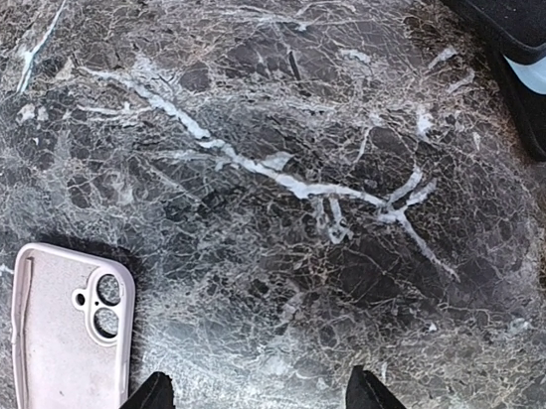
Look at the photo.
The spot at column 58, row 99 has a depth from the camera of 16 cm.
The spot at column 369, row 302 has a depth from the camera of 15 cm.
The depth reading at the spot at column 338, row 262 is 15 cm.
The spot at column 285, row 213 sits 15 cm from the camera.
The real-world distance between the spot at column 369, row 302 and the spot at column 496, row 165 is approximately 10 cm.
